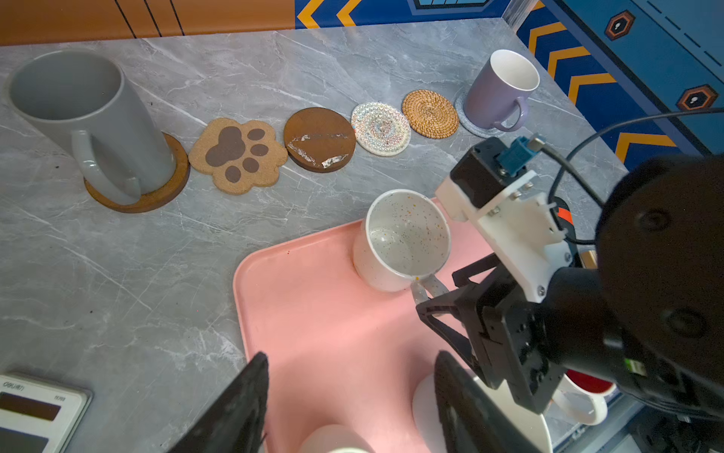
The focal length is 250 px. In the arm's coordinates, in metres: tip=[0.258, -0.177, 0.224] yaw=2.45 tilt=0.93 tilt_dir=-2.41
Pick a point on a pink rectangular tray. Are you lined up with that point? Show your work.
Pink rectangular tray: pixel (348, 343)
Going straight down, the gripper lands at: (312, 360)
Offset right in the image ≈ 0.039 m
Offset up in the image ≈ 0.015 m
Image right, in the arm's axes = (cos(yaw), sin(yaw)) = (cos(2.45), sin(2.45)) = (-0.770, 0.638)
Image up, in the arm's axes = (-sin(yaw), cos(yaw)) = (-0.638, -0.770)
Move = offset right · image right + offset up · image up = 0.039 · (-0.770, 0.638) + 0.015 · (-0.638, -0.770) = (-0.040, 0.013) m
Goal = tip + move = (0.258, -0.177) + (-0.040, 0.013) = (0.218, -0.164) m
Length of the move = √((-0.040)² + 0.013²) = 0.042 m
Lined up (within 0.02 m)? 0.042 ≥ 0.02, so no
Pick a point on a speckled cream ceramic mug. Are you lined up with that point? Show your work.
Speckled cream ceramic mug: pixel (403, 244)
Going straight down, the gripper lands at: (312, 360)
Offset right in the image ≈ 0.111 m
Offset up in the image ≈ 0.128 m
Image right, in the arm's axes = (cos(yaw), sin(yaw)) = (cos(2.45), sin(2.45)) = (-0.770, 0.638)
Image up, in the arm's axes = (-sin(yaw), cos(yaw)) = (-0.638, -0.770)
Move = offset right · image right + offset up · image up = 0.111 · (-0.770, 0.638) + 0.128 · (-0.638, -0.770) = (-0.167, -0.028) m
Goal = tip + move = (0.258, -0.177) + (-0.167, -0.028) = (0.091, -0.205) m
Length of the move = √((-0.167)² + (-0.028)²) = 0.169 m
Lined up (within 0.02 m)? 0.169 ≥ 0.02, so no
